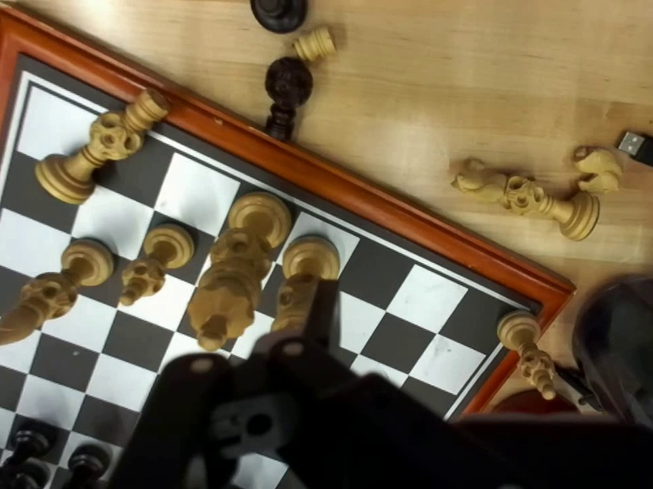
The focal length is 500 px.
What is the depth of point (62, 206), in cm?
29.7
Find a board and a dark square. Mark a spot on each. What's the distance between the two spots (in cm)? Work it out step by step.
Board: pixel (430, 280), depth ≈ 32.2 cm
Dark square: pixel (400, 340), depth ≈ 34.0 cm
Difference across the image ≈ 4.6 cm
Depth difference = 34.0 − 32.2 = 1.8 cm
Distance = √(difference across the image² + depth difference²) = √(4.6² + 1.8²) = 4.9 cm
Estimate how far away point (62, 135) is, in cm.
27.9
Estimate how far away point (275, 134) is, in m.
0.286
